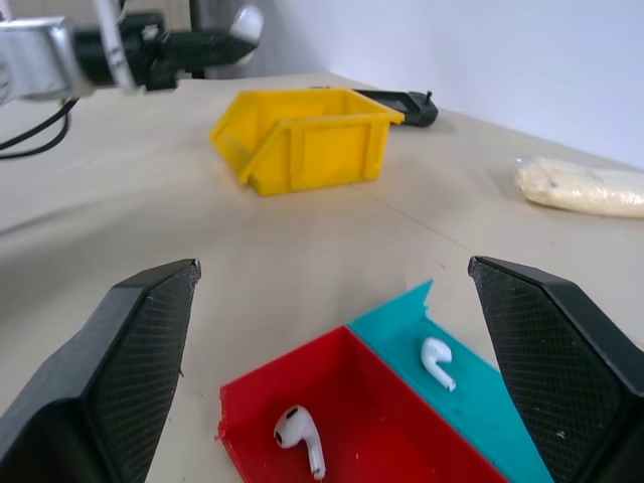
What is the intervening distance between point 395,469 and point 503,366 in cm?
13.0

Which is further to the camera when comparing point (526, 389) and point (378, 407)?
point (378, 407)

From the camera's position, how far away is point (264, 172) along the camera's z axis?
0.391 m

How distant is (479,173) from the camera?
0.515m

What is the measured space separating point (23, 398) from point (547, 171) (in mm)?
490

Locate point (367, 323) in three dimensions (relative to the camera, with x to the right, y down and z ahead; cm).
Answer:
(3.0, 4.9, 23.5)

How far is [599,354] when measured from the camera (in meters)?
0.060

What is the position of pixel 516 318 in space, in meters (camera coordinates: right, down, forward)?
(0.041, 0.016, 0.081)

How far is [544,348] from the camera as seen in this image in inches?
2.80

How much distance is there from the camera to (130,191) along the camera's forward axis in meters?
0.394

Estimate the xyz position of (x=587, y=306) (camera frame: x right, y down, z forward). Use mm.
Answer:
(48, 12, 69)

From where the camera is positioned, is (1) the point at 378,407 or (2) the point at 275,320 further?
(2) the point at 275,320

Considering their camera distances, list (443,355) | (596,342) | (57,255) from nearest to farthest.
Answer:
(596,342) → (443,355) → (57,255)

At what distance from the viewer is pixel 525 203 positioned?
447 mm

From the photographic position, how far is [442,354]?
0.238 m

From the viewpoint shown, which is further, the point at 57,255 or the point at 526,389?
the point at 57,255

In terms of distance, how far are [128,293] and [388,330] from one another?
0.662 feet

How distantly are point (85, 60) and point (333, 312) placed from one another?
26.4 centimetres

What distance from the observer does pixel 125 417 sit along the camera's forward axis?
63 millimetres

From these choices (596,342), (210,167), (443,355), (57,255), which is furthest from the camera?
(210,167)

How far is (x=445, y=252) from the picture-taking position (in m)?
0.352

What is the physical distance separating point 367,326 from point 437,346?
0.044m

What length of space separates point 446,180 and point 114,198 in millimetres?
372
